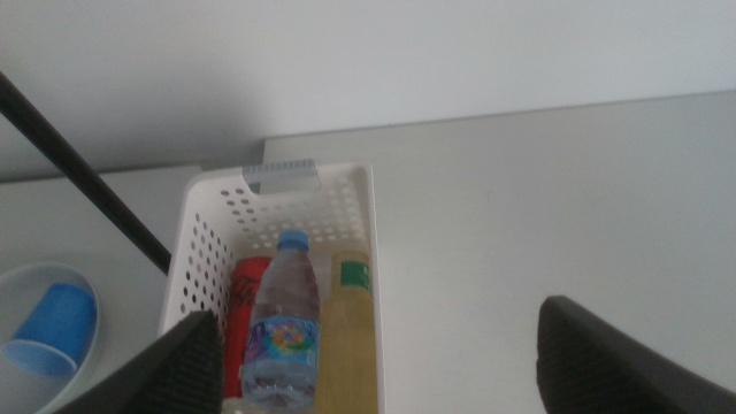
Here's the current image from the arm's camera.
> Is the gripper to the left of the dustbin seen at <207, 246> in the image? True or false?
False.
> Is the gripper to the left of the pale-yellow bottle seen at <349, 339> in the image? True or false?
False.
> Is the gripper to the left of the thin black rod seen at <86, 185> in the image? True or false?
False.
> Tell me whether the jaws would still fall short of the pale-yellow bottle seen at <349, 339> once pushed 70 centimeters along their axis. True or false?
False.
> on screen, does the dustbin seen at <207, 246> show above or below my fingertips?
Above.
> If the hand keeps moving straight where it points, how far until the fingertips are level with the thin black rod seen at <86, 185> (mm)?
279 millimeters.
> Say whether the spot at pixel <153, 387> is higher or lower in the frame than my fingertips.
Lower.
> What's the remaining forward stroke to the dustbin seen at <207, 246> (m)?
0.355 meters.
